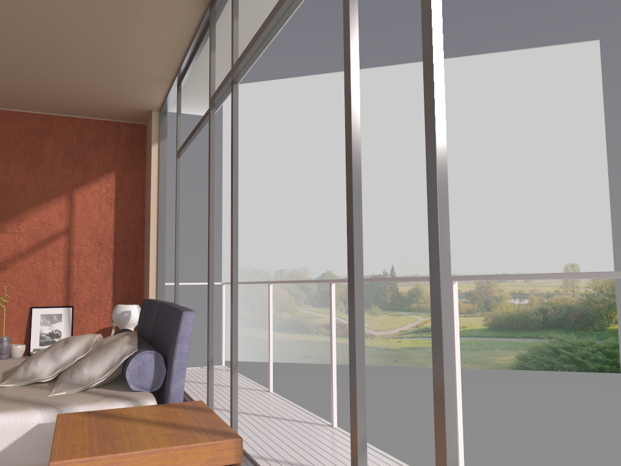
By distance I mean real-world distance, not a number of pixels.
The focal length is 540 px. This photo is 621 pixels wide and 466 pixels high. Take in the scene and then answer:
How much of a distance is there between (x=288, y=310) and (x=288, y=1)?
70.3 ft

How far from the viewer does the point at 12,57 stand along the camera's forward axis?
4959 millimetres

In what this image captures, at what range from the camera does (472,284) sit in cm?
2141

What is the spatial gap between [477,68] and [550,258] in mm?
8211

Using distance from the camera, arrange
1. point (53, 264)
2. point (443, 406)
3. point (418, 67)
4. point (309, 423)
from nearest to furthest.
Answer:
point (443, 406) → point (309, 423) → point (53, 264) → point (418, 67)

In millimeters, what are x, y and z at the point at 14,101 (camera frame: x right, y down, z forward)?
(-3365, -1498, 6108)

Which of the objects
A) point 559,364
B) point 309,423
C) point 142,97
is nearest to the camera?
point 309,423

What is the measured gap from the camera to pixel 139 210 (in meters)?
6.87

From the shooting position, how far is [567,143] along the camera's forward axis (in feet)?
68.5

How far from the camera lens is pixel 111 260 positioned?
668 cm

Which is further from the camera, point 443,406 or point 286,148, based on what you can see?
point 286,148

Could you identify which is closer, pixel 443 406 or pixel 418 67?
pixel 443 406

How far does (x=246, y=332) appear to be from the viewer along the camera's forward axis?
23.9m

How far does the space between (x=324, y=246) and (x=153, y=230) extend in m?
17.1

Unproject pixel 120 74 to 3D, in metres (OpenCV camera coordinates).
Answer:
(-1.90, -1.58, 5.39)

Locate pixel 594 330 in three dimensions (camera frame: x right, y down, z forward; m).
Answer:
(10.57, 3.65, 20.05)

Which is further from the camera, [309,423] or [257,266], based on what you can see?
[257,266]

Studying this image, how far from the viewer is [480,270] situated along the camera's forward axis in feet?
70.2

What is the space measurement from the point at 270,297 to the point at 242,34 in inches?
91.5

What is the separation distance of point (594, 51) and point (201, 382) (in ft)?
70.3

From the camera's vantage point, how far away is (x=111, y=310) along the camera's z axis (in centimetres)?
662

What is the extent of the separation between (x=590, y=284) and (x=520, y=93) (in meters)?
7.95

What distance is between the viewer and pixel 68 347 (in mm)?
2823
